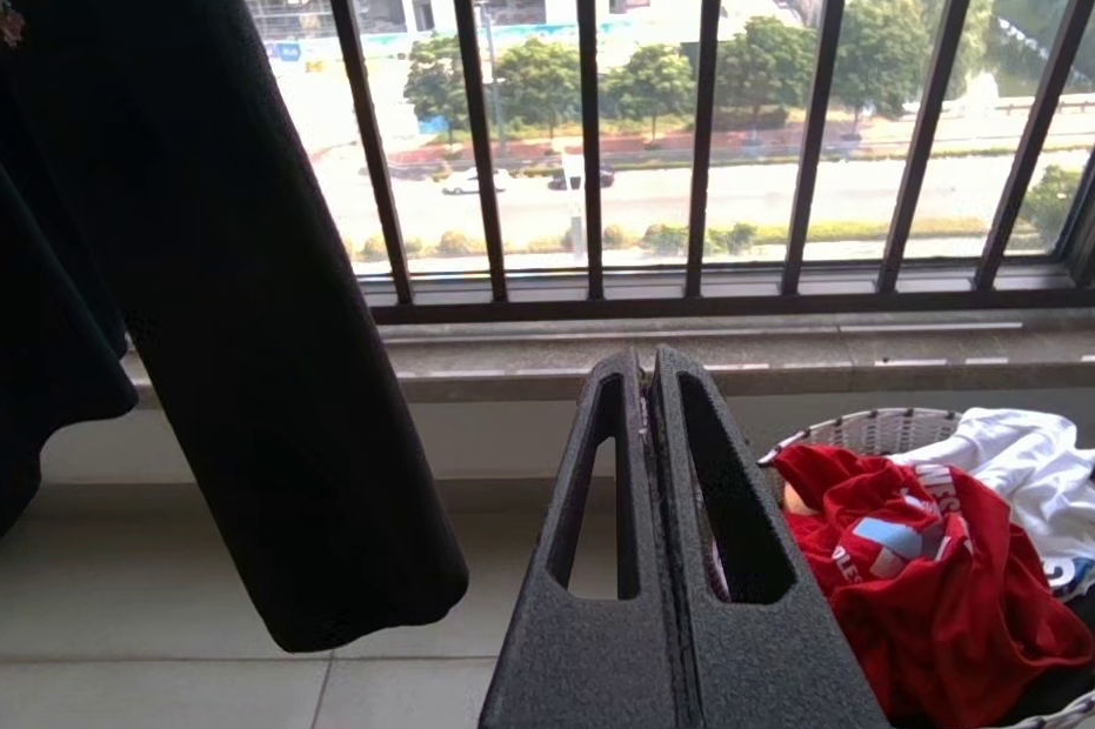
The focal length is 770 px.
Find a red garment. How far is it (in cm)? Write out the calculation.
Pixel: (960, 628)
Endpoints: (844, 449), (1009, 707)
Span in the image = √((1009 − 844)² + (707 − 449)²) = 306 px
Physical span ≈ 23.9 cm
Distance = focal length × physical span ÷ span in the image = 770 × 23.9 ÷ 306 = 60.1 cm
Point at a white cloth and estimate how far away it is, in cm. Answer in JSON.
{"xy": [1013, 446], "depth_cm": 73.6}
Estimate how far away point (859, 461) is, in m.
0.658
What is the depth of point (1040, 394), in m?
0.983
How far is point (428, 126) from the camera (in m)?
0.892
